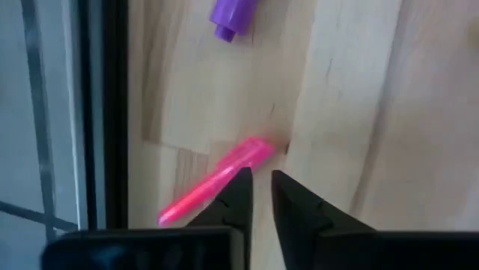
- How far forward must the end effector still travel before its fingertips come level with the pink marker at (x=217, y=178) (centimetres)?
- 2.0 centimetres
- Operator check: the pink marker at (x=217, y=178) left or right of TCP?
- left
